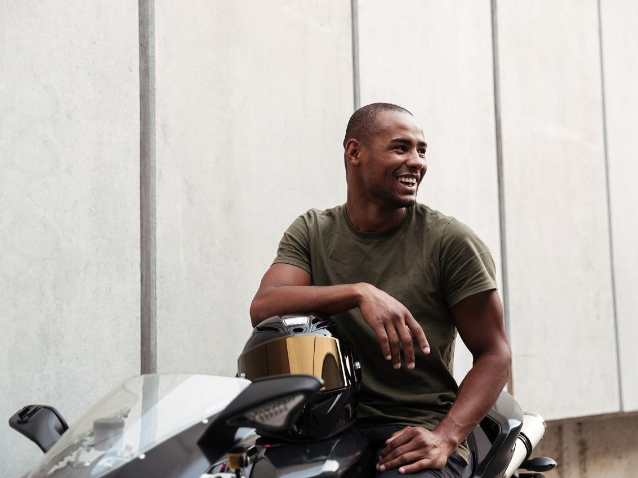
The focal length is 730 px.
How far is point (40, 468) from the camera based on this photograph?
4.01 ft

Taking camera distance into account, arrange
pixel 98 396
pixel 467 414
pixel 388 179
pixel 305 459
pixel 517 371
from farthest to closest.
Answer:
pixel 517 371
pixel 98 396
pixel 388 179
pixel 467 414
pixel 305 459

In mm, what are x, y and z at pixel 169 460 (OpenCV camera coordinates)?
(-231, 344, 1132)

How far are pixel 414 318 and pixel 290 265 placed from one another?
1.50ft

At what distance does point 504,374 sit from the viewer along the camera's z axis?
2.01 meters

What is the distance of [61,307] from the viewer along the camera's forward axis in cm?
278

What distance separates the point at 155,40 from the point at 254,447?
2.29 meters

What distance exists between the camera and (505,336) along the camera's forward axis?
2091 millimetres

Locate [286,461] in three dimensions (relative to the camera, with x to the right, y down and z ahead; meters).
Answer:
(-0.07, 0.48, 1.59)

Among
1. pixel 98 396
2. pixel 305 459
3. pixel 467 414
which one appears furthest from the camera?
pixel 98 396

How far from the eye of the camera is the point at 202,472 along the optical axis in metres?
1.14

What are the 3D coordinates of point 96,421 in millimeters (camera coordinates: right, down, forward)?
(-380, 311, 1243)

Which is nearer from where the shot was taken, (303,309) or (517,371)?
(303,309)

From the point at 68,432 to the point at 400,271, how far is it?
1.14 m

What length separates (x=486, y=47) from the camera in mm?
4960

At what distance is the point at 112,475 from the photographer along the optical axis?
43.4 inches

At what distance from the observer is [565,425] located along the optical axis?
541 cm

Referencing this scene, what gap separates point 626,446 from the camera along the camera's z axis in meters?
5.98

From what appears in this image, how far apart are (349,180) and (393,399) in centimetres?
81

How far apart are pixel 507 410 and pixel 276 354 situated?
0.80m

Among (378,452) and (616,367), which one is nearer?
(378,452)

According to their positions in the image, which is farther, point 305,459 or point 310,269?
point 310,269

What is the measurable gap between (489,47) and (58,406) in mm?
3644
